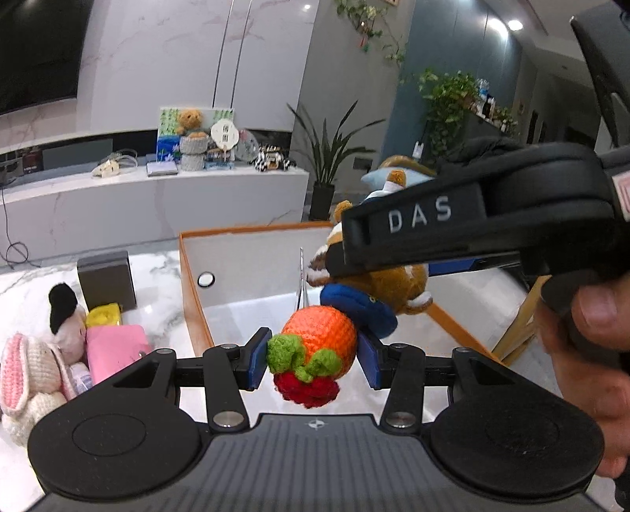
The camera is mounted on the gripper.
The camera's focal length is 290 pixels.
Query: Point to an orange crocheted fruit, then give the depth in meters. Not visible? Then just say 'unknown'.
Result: x=320, y=338, 0.124 m
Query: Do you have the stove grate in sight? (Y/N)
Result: N
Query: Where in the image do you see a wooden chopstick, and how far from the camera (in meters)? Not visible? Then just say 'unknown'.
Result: unknown
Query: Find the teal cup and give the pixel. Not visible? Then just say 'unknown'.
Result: unknown
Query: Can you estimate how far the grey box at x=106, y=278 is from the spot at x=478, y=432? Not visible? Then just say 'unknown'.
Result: 0.389 m
